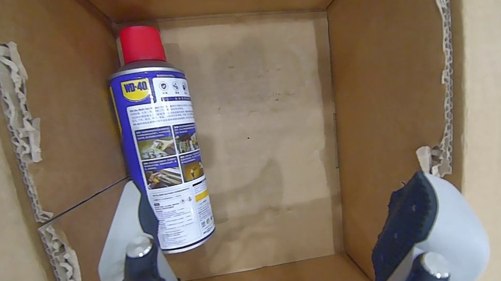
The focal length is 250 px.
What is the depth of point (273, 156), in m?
0.283
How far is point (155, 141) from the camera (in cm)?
19.8
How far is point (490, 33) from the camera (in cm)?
12.9
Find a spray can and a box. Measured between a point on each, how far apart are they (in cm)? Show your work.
Spray can: pixel (166, 149), depth ~ 20.2 cm
Box: pixel (391, 36), depth ~ 17.2 cm
Gap across the image ~ 18.9 cm
Depth gap = 20.2 - 17.2 = 3.0 cm
Distance = sqrt(gap across the image**2 + depth gap**2) = sqrt(18.9**2 + 3.0**2) = 19.1 cm
